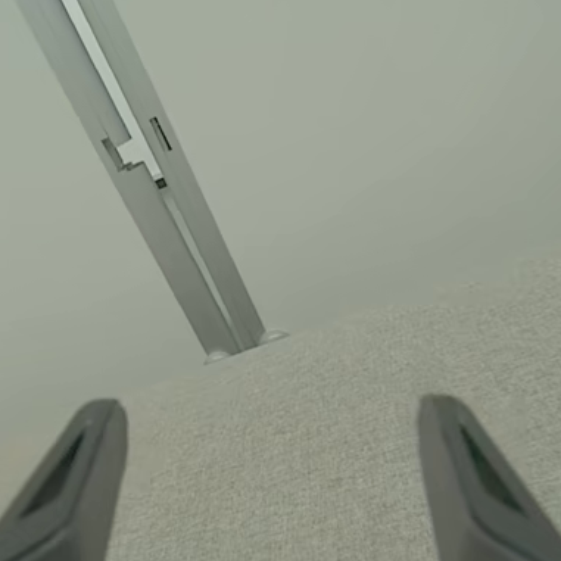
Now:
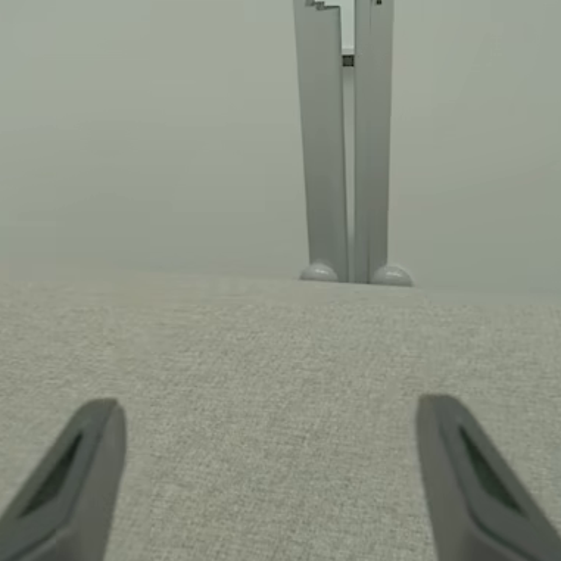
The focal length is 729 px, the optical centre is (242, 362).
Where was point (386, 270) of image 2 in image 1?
[266, 335]
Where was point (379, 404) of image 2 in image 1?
[242, 430]
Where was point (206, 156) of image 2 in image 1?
[92, 307]
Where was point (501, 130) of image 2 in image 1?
[298, 200]
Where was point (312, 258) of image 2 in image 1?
[207, 350]
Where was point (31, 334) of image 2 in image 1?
[3, 488]
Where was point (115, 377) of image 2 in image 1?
hidden
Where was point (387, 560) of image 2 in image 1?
[262, 515]
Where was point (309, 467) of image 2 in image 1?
[207, 486]
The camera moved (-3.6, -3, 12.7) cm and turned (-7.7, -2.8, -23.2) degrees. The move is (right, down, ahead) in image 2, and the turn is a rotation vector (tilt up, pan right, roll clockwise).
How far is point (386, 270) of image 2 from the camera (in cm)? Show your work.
Same point in image 1: (266, 335)
Lens distortion: small
Corrected for the turn = (266, 335) rotated by (7.7, 2.8, 23.2) degrees = (330, 257)
Parallax in x = 330 - 386 = -56 px
Pixels from centre = 330 - 242 = 88 px
Depth = (focal length * move right - pixels from centre * move ahead) / parallax = (729 * (-3.6) - 88 * 12.7) / (-56) = (-2624.4 - 1117.6) / (-56) = -3742 / (-56) = 66.8 cm
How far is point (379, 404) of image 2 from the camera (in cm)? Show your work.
Same point in image 1: (242, 430)
Lens distortion: small
Corrected for the turn = (242, 430) rotated by (7.7, 2.8, 23.2) degrees = (270, 336)
Parallax in x = 270 - 379 = -109 px
Pixels from centre = 270 - 242 = 28 px
Depth = (focal length * move right - pixels from centre * move ahead) / parallax = (729 * (-3.6) - 28 * 12.7) / (-109) = (-2624.4 - 355.6) / (-109) = -2980 / (-109) = 27.3 cm
